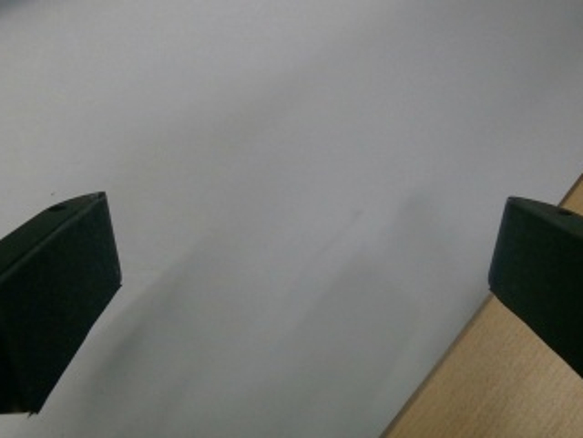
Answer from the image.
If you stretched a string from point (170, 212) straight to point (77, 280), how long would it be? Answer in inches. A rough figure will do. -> They're about 2in apart.
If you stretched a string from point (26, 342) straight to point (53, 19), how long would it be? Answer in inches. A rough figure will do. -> They're about 6in apart.
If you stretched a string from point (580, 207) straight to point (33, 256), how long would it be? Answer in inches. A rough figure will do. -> They're about 7in apart.
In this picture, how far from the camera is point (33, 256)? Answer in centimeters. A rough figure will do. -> Depth: 6cm.
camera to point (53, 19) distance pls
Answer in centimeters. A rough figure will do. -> It's roughly 16cm from the lens.
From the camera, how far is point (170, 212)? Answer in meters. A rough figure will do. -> About 0.12m from the camera.
